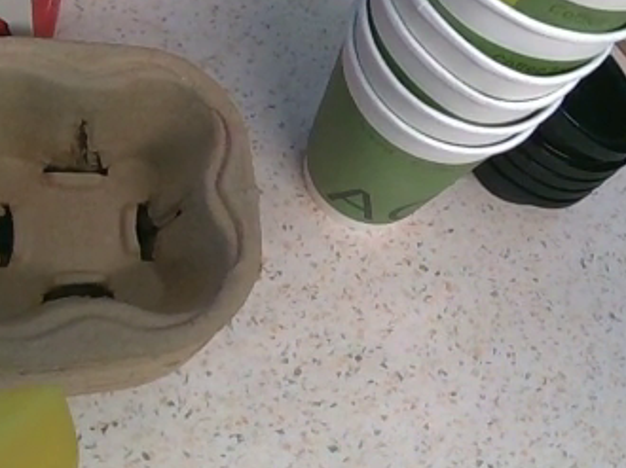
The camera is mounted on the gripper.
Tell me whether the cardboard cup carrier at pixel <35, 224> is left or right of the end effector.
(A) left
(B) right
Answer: (A) left
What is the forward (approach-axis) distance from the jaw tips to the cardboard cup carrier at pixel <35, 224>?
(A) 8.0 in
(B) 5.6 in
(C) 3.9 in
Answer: (B) 5.6 in
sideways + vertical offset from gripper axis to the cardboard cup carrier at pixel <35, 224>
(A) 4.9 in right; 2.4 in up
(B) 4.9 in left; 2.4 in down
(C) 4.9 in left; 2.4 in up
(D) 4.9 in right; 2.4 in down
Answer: (B) 4.9 in left; 2.4 in down
